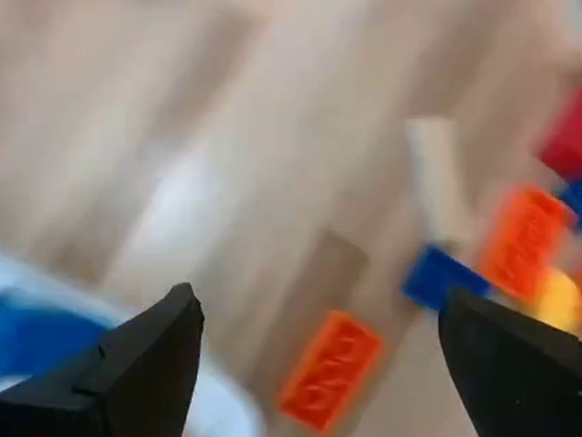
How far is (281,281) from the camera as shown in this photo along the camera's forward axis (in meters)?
0.263

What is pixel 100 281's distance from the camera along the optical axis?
0.807ft

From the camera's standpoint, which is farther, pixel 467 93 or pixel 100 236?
pixel 467 93

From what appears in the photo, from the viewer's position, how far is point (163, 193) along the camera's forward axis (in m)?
0.254

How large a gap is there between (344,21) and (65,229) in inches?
8.14

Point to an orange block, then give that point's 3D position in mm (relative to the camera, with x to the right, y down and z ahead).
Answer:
(332, 369), at (23, 84, 246)

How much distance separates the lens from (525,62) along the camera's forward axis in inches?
11.64

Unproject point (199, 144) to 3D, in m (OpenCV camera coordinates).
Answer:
(-0.054, -0.043, 0.259)

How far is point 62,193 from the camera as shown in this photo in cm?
24.5

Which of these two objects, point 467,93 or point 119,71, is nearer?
point 119,71

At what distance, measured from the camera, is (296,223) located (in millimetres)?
266

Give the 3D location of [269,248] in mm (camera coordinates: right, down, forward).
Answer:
(-13, 18, 263)

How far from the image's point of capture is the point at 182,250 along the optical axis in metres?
0.255

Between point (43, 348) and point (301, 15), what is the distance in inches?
9.13

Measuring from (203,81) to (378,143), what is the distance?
0.112 m

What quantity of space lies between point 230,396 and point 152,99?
0.170 m

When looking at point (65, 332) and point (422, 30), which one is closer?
point (65, 332)

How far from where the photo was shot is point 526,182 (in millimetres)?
292
